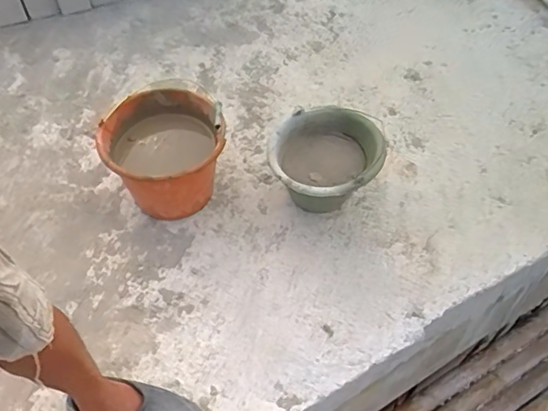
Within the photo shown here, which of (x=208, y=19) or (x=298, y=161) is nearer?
(x=298, y=161)

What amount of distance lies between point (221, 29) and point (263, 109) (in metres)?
0.41

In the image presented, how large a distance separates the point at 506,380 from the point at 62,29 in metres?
1.74

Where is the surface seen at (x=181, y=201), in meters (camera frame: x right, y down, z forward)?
(-0.205, -0.009, 1.129)

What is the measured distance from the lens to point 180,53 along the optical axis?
153.8 cm

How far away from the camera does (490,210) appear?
48.56 inches

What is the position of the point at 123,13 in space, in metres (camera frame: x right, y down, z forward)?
(-0.493, -0.630, 1.664)

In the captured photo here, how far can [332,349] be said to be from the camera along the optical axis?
3.343 ft

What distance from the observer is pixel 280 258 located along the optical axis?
1.14 m

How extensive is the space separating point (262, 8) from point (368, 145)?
31.98 inches

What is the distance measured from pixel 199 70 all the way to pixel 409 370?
1.01 meters

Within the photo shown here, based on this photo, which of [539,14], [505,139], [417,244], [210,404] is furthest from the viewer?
[539,14]

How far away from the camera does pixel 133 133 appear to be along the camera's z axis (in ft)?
3.82

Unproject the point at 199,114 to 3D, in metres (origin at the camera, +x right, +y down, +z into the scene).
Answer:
(-0.174, -0.211, 1.182)

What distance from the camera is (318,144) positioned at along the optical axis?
47.47 inches

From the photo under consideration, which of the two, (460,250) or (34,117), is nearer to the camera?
(460,250)

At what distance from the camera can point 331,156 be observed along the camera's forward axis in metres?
1.20

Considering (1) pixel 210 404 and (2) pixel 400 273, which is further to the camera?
(2) pixel 400 273

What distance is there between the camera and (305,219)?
1199 mm

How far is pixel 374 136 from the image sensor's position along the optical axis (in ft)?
3.79

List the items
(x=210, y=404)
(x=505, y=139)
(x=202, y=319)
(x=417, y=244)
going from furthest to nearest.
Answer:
(x=505, y=139) > (x=417, y=244) > (x=202, y=319) > (x=210, y=404)

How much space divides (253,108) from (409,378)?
827 mm

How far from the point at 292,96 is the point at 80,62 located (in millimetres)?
645
